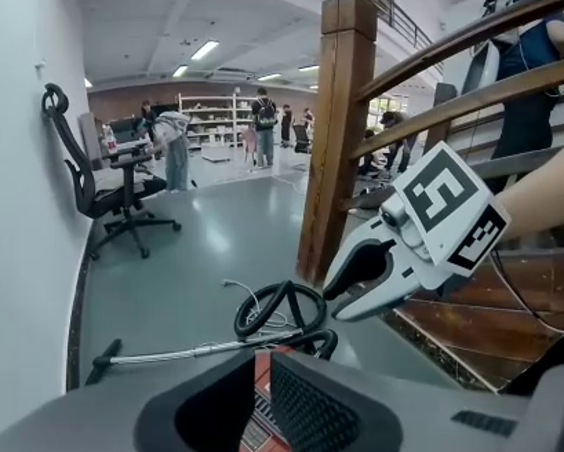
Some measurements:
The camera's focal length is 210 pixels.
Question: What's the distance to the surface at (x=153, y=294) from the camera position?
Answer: 95.5 cm

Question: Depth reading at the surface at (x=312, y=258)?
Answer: 107.1 cm

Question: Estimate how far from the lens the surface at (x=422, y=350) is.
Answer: 76.2 cm

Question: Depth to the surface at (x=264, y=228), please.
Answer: 170.4 cm

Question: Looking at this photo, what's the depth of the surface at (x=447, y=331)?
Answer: 68.0 cm

